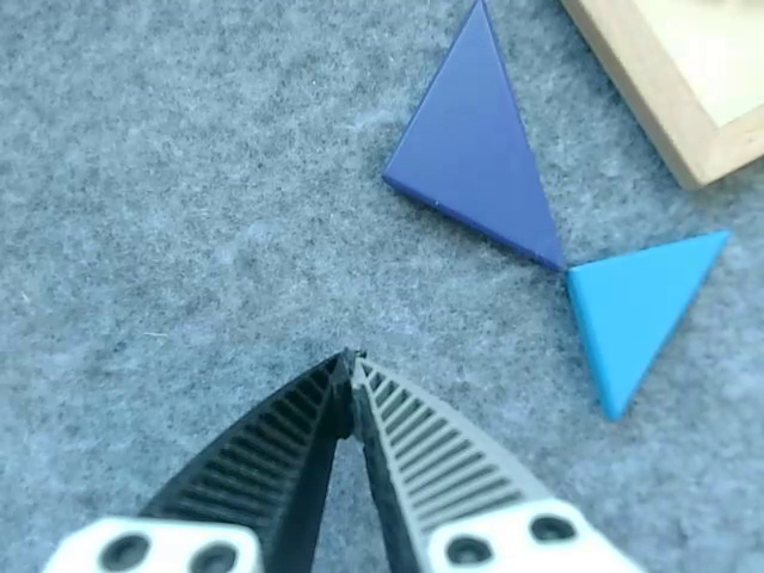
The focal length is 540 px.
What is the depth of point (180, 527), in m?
0.073
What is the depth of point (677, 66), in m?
0.120
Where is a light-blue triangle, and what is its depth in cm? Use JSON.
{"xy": [633, 306], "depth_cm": 11.4}
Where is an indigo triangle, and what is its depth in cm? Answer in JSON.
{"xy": [476, 154], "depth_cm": 12.2}
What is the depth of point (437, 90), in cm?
12.4
